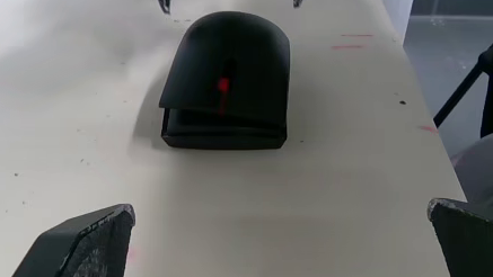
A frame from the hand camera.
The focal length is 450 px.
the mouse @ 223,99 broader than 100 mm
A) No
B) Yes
A)
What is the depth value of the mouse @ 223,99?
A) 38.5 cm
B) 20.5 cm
B)
